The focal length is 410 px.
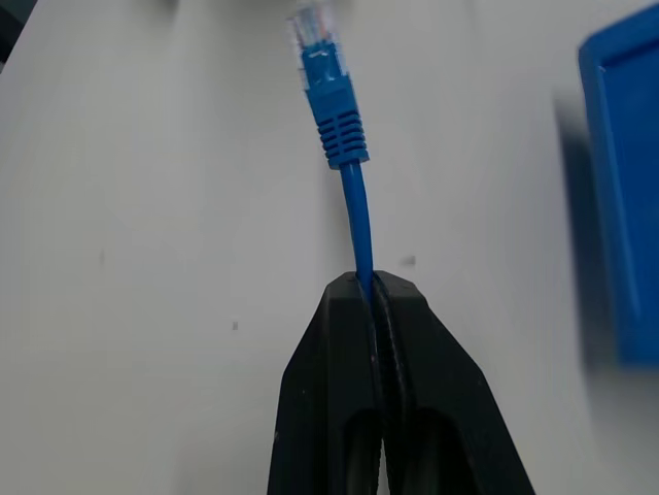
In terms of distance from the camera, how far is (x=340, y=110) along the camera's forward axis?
94mm

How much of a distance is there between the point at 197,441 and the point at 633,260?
143 millimetres

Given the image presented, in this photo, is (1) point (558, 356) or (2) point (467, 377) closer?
(2) point (467, 377)

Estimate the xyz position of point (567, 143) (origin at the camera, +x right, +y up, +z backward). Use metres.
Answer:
(0.107, 0.045, -0.176)

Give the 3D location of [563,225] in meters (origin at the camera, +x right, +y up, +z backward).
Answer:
(0.096, 0.009, -0.162)

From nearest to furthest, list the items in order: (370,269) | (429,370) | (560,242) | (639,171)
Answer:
(429,370) → (370,269) → (639,171) → (560,242)

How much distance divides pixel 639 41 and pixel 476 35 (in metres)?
0.081

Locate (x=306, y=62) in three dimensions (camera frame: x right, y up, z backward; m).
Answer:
(-0.004, 0.044, -0.096)

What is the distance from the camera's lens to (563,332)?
14.6 cm

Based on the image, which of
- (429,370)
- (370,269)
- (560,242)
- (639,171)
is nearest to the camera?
(429,370)

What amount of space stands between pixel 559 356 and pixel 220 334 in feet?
0.390

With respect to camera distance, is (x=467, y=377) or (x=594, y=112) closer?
(x=467, y=377)

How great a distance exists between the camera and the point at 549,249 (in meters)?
0.158

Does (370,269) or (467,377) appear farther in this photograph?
(370,269)

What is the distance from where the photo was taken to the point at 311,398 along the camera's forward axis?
63mm

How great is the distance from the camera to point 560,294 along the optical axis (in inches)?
5.96

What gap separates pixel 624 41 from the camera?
0.426 feet

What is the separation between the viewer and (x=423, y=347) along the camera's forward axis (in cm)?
6.7

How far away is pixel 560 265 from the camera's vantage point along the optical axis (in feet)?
0.511

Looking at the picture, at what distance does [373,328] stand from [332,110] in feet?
0.168

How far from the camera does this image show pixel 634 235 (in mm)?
121

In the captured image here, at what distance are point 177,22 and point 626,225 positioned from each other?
197 millimetres
